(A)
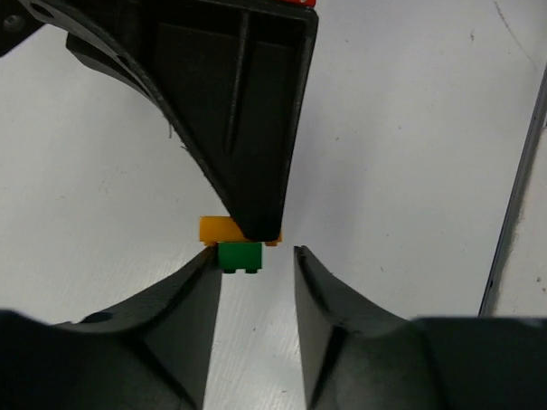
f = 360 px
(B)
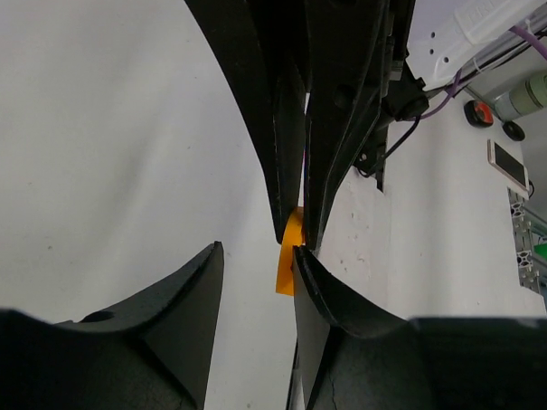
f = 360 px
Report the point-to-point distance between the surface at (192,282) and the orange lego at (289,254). 61 millimeters.
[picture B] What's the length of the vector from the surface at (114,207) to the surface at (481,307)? 635 millimeters.
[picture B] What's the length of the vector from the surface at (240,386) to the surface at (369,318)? 339 millimeters.
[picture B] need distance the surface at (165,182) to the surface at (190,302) 322 millimeters.
